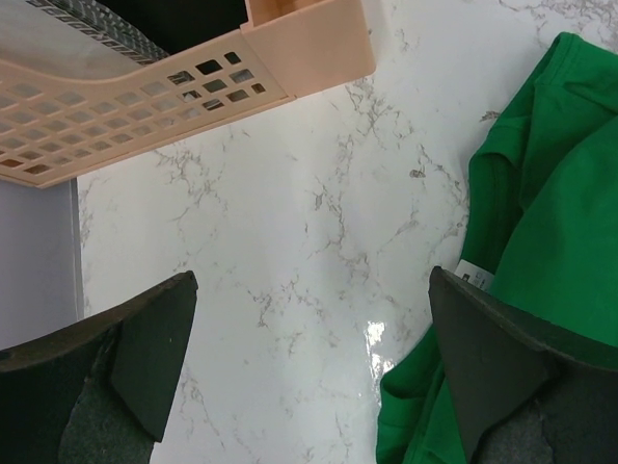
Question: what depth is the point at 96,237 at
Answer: 13.8 in

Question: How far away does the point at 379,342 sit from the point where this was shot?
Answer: 10.8 in

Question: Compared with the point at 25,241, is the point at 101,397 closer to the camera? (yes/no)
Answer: yes

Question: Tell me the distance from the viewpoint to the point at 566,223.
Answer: 8.4 in

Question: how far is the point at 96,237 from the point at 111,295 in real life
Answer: 2.1 in

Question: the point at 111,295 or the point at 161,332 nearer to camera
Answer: the point at 161,332

